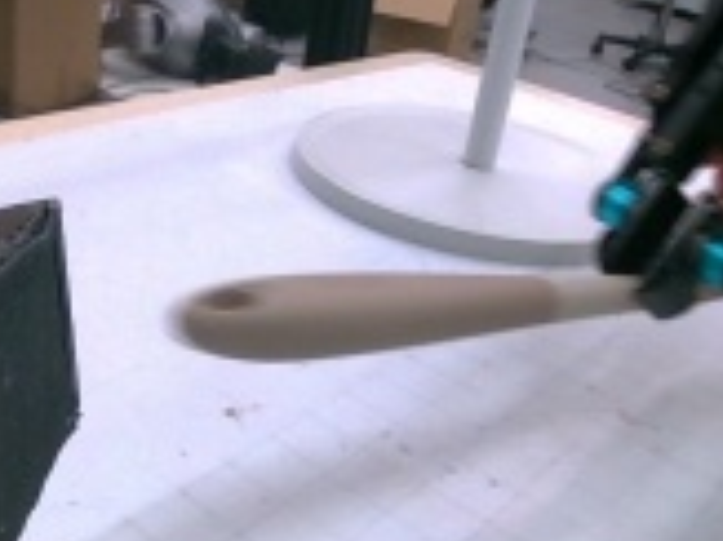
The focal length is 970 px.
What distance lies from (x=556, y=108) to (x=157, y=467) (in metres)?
0.525

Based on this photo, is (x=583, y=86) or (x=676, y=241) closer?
(x=676, y=241)

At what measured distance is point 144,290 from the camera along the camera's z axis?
1.277 ft

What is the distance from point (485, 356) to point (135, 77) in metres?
2.344

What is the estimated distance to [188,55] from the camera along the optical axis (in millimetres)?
2598

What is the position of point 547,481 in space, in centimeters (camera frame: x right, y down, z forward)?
(6.1, 6.8, 32.0)

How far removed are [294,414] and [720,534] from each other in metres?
0.141

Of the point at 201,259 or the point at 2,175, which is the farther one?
the point at 2,175

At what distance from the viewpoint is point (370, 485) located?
303 millimetres

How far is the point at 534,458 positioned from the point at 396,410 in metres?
0.050

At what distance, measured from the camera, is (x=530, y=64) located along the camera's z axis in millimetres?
3467

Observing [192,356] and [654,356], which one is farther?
[654,356]

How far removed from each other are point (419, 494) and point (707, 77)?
165mm

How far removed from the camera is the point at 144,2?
259.1cm

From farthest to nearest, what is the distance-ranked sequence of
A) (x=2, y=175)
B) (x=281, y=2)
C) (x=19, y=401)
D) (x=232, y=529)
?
(x=281, y=2) → (x=2, y=175) → (x=232, y=529) → (x=19, y=401)

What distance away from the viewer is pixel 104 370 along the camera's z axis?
1.100 ft

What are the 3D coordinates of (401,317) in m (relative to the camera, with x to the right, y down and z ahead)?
(0.010, 0.012, 0.248)

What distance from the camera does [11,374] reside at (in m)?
0.084

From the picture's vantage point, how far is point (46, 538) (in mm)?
263

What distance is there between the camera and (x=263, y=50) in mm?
2596

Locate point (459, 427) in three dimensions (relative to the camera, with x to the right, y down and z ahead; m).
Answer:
(0.034, 0.054, 0.338)

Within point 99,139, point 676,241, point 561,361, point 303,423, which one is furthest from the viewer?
point 99,139

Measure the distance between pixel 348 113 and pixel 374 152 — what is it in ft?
0.230
